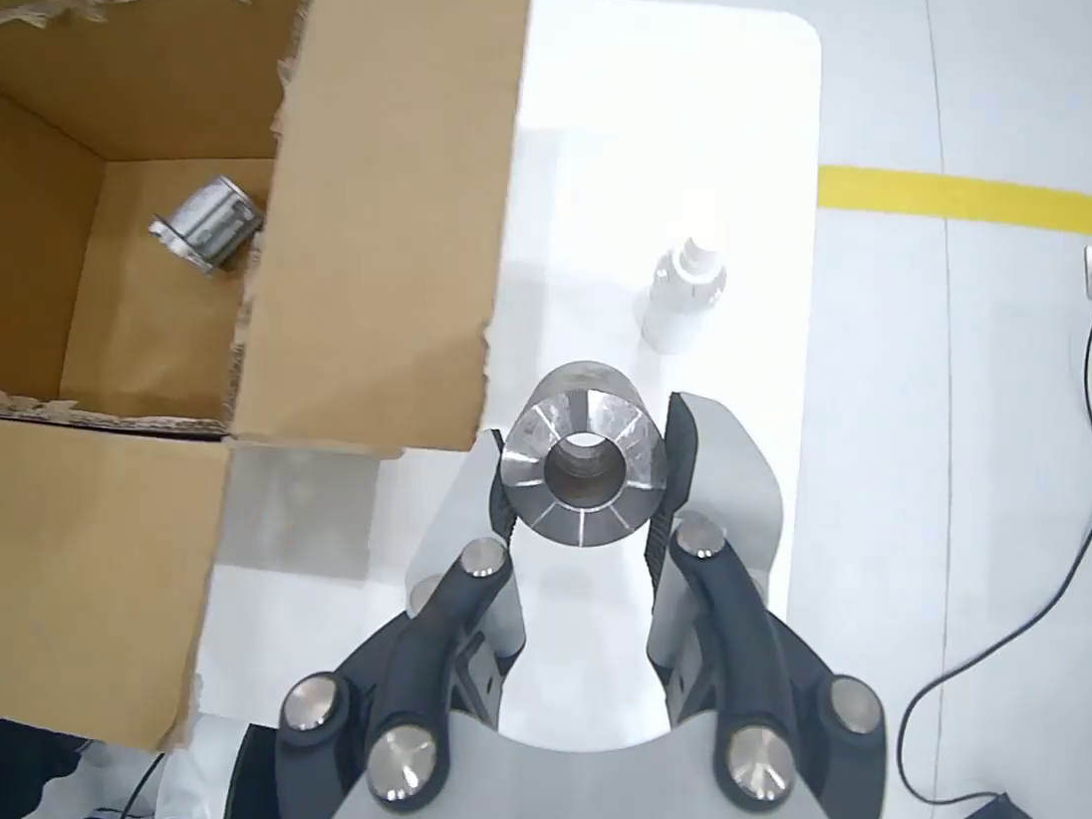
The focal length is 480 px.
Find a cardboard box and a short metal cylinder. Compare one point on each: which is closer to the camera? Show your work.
Cardboard box: at (137, 82), depth ≈ 29.1 cm
Short metal cylinder: at (217, 216), depth ≈ 32.4 cm
Depths: 29.1 < 32.4
Answer: cardboard box
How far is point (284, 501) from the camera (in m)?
0.36
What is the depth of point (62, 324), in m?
0.36
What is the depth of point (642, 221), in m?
0.36
